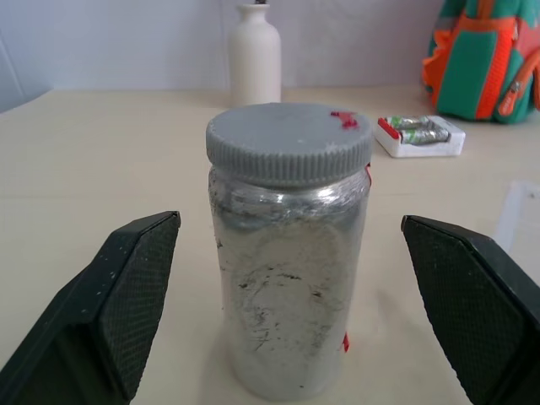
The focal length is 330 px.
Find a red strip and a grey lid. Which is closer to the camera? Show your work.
Red strip: at (383, 122), depth ≈ 36.2 cm
Grey lid: at (276, 143), depth ≈ 7.5 cm
Depths: 7.5 < 36.2
Closer: grey lid
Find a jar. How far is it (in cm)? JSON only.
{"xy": [289, 185], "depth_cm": 7.6}
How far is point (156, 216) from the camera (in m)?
0.096
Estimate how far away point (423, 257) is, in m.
0.091
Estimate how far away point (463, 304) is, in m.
0.071
